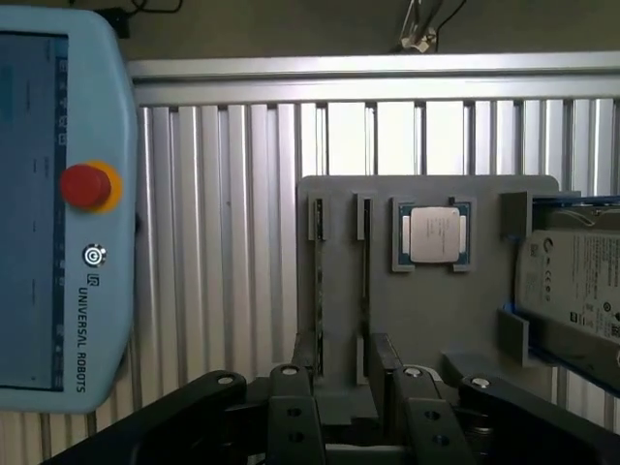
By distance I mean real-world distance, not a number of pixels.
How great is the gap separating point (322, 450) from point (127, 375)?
302 millimetres

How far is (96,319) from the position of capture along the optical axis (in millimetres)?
277

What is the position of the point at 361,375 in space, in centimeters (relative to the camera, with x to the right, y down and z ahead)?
(4.0, 10.6, 29.0)

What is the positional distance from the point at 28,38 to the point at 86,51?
1.78 inches

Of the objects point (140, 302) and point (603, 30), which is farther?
point (603, 30)

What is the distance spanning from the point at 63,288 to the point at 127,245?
0.06m

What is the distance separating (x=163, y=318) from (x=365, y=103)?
24.3 centimetres

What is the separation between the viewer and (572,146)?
30.7cm

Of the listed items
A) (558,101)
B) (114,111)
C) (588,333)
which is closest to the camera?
(588,333)

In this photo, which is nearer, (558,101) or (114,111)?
(114,111)

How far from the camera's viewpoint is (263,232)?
0.31m

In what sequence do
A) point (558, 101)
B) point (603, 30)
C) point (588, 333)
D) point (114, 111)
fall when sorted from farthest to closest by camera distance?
point (603, 30) > point (558, 101) > point (114, 111) > point (588, 333)

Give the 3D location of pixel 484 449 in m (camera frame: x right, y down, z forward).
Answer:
(0.045, 0.054, 0.096)

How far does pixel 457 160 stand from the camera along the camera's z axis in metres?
0.31

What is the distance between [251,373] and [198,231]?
0.415 ft

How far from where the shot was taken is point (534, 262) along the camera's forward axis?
0.27 m

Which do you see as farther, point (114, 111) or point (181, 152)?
point (181, 152)

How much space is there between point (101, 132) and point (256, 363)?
213 millimetres

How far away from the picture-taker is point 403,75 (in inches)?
12.04

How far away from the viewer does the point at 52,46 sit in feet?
0.88

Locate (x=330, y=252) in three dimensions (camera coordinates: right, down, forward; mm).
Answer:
(17, 12, 306)

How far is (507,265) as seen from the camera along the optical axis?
0.995ft

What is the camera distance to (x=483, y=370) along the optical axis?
0.908 feet
